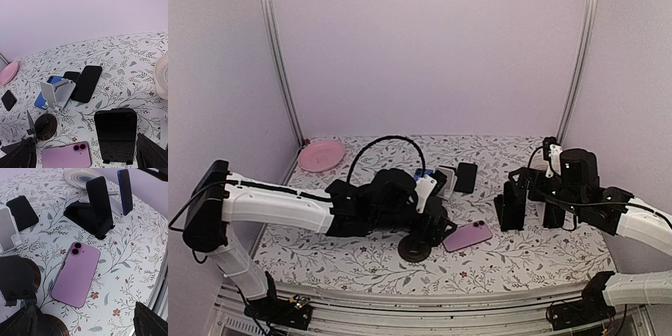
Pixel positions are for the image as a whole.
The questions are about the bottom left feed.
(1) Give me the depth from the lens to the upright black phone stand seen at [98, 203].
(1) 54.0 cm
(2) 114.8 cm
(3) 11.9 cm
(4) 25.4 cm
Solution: (4) 25.4 cm
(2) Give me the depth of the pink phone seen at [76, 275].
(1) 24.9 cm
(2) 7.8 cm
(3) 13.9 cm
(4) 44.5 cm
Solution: (1) 24.9 cm
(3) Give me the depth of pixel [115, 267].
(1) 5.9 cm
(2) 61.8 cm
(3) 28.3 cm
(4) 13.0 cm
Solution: (3) 28.3 cm
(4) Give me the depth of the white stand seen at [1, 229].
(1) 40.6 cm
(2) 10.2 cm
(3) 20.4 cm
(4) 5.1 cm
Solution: (3) 20.4 cm
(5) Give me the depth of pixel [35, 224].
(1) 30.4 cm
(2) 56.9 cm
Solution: (1) 30.4 cm
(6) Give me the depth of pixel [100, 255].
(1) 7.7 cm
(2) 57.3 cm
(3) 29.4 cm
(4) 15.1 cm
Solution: (3) 29.4 cm
